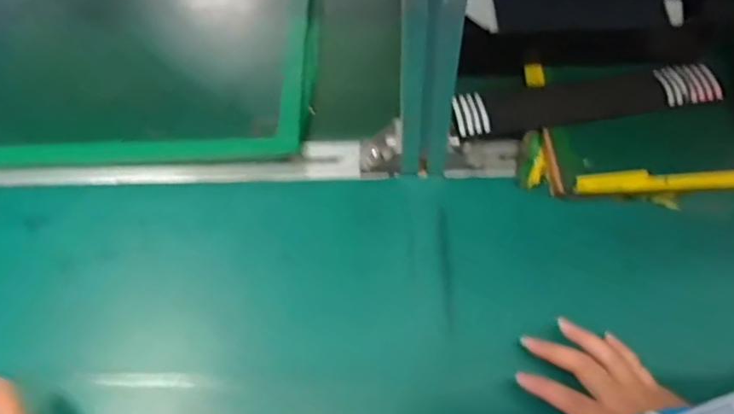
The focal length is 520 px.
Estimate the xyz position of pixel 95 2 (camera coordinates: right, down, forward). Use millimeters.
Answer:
(-370, -277, 706)

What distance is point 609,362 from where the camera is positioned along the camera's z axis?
37.3 cm

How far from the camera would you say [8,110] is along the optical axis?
2.490 feet

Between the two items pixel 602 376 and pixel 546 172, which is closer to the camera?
pixel 602 376

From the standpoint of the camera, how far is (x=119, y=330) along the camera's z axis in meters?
0.446

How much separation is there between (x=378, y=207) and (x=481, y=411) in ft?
0.641

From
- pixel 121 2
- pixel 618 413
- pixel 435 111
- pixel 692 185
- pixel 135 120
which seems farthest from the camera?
pixel 135 120

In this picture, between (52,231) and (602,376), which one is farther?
(52,231)

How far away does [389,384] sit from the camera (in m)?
0.438

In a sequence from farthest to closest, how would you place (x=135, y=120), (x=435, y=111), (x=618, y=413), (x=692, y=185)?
1. (x=135, y=120)
2. (x=692, y=185)
3. (x=435, y=111)
4. (x=618, y=413)

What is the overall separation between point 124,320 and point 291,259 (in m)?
0.153

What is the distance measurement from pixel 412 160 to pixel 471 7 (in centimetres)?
16.7

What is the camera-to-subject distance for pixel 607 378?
1.195 ft

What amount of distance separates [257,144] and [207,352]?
0.645ft

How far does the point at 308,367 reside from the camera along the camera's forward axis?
45.2 centimetres

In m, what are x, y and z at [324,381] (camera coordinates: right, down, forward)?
(-0.037, 0.151, 0.446)

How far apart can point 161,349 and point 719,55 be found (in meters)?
0.578

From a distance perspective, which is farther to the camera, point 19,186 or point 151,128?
point 151,128

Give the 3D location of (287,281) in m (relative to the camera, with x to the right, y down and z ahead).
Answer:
(-0.073, 0.069, 0.478)

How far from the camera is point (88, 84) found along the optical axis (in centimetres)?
77.5

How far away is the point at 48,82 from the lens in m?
0.757

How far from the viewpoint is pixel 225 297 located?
46.9 centimetres

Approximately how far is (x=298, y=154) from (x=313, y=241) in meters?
0.087
